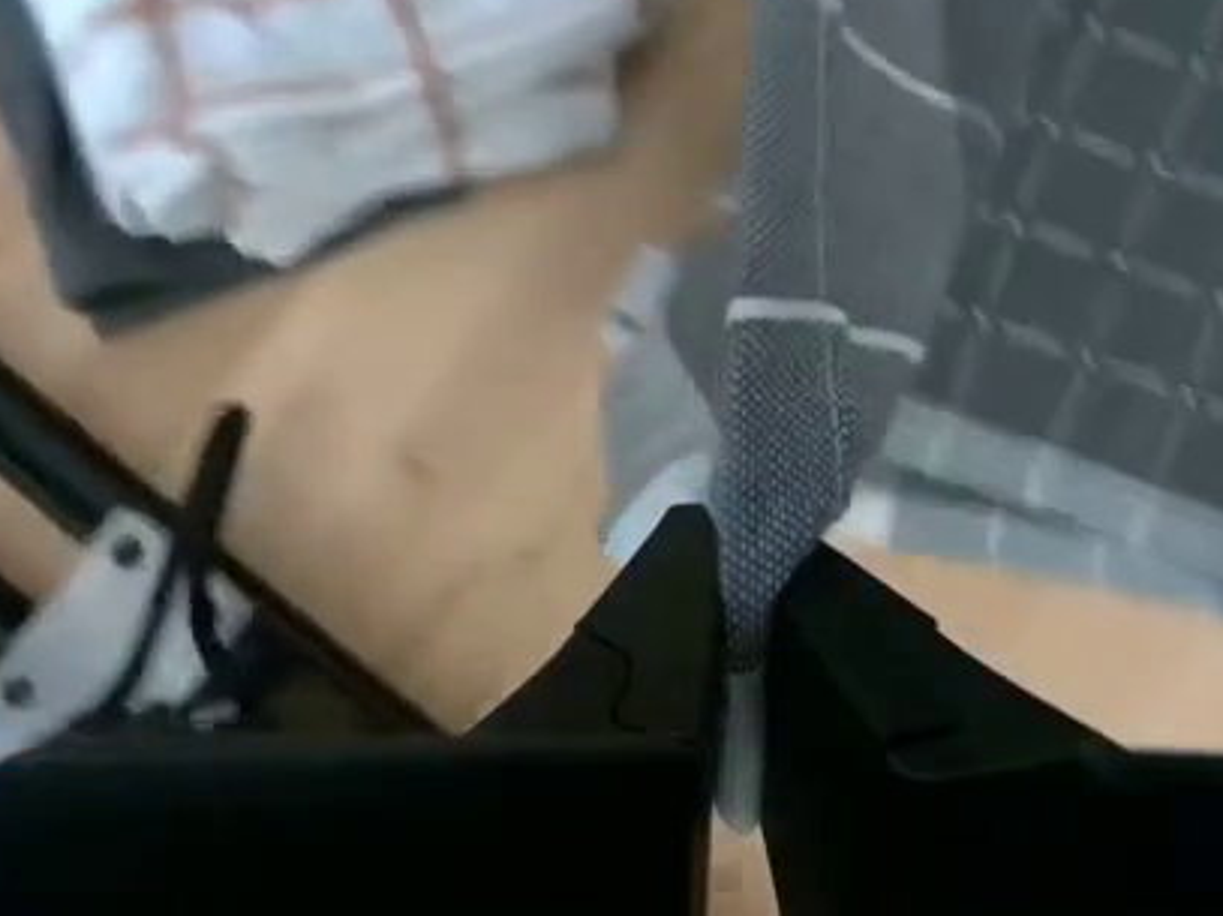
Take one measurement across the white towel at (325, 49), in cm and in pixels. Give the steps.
Actual size ≈ 15.9 cm
Opposite edges: (52, 49), (617, 49)
Apparent size = 617 - 52 = 565 px
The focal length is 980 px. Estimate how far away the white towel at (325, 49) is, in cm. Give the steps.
Depth = focal length · actual size / apparent size = 980 · 15.9 / 565 = 27.6 cm
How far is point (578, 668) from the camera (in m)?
0.067
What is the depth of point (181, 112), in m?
0.260
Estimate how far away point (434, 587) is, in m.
0.317
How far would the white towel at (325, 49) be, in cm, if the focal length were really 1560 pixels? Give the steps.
Depth = focal length · actual size / apparent size = 1560 · 15.9 / 565 = 43.9 cm
